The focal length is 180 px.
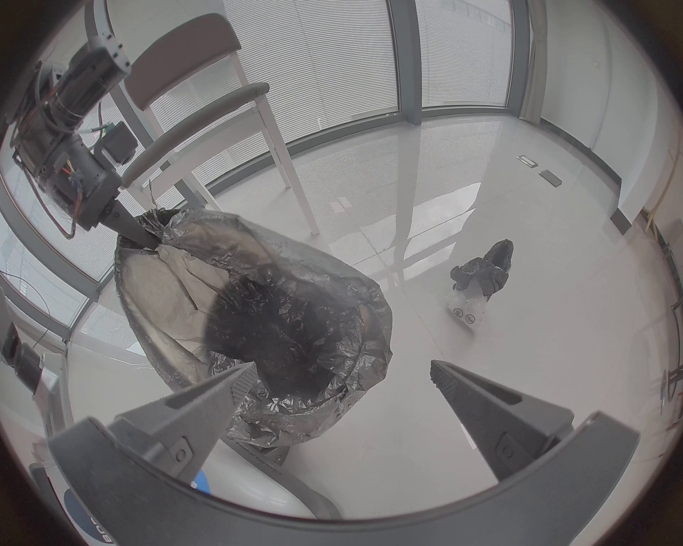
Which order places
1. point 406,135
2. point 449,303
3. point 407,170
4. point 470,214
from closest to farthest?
point 449,303, point 470,214, point 407,170, point 406,135

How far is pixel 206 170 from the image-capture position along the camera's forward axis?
2.837 ft

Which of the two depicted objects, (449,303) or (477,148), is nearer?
(449,303)

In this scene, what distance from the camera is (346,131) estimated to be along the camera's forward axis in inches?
38.47

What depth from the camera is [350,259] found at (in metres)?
0.532

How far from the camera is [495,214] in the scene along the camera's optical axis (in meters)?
0.513

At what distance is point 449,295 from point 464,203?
1.246 feet

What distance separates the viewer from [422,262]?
18.87 inches

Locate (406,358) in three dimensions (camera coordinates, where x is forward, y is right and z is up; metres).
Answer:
(0.368, 0.142, -0.187)

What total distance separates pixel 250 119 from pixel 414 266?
20.42 inches

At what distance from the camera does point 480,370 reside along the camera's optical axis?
0.316 meters

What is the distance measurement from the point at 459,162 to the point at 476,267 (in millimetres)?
691

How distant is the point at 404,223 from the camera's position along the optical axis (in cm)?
56.0

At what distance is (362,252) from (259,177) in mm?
805

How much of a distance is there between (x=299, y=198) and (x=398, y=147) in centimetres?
71.8

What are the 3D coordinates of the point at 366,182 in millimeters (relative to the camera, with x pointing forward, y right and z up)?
(708, 103, 374)

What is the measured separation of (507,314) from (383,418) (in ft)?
1.263

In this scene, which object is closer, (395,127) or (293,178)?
(293,178)

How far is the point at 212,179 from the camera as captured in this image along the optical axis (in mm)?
923

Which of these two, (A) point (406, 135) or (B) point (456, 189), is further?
(A) point (406, 135)

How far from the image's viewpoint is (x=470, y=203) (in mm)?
558

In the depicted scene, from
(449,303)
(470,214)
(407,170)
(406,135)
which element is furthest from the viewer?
(406,135)

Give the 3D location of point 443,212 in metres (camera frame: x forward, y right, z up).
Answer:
(0.558, 0.343, 0.206)
